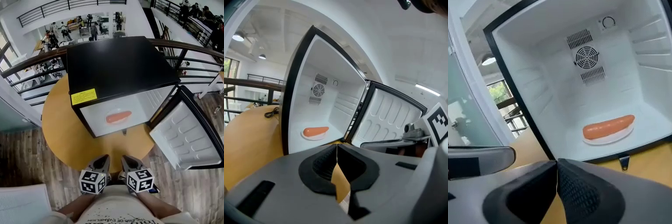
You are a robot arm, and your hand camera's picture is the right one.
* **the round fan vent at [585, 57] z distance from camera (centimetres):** 43.2
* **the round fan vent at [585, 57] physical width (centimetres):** 8.7
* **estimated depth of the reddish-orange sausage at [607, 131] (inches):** 14.6
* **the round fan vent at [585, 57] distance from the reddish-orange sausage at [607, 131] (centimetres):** 28.6
